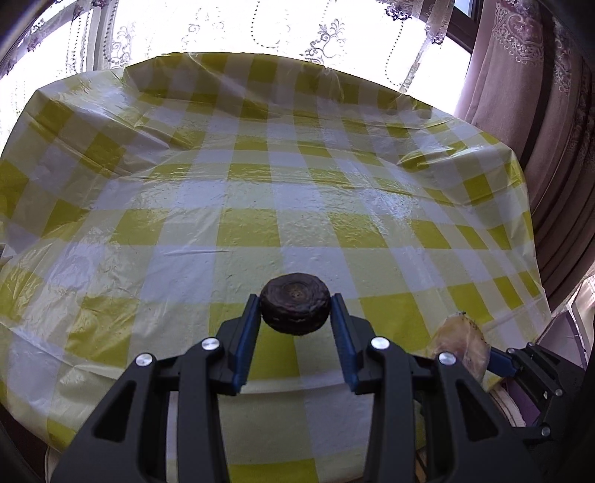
The spot at (396, 307) appears at a camera distance of 7.0 inches.
The spot at (466, 250) and the spot at (424, 233) are 3.1 inches apart.
Measured from the camera, the farther of the spot at (194, 272) and the spot at (223, 55) is the spot at (223, 55).
